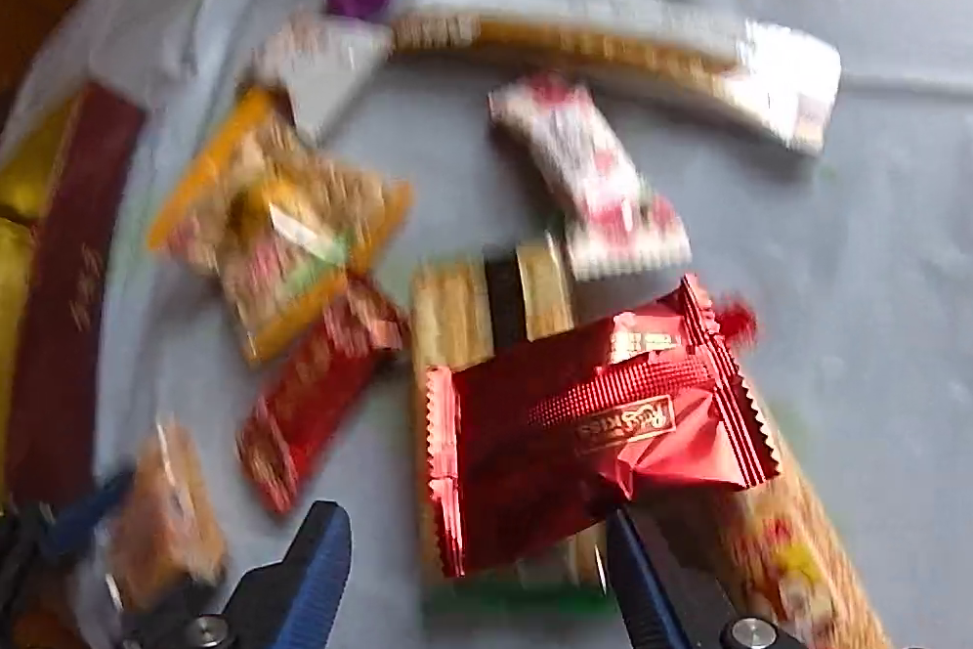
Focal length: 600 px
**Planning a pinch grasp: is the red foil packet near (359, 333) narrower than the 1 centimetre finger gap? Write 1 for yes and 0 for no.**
0

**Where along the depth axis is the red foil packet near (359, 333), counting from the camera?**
18.3 centimetres

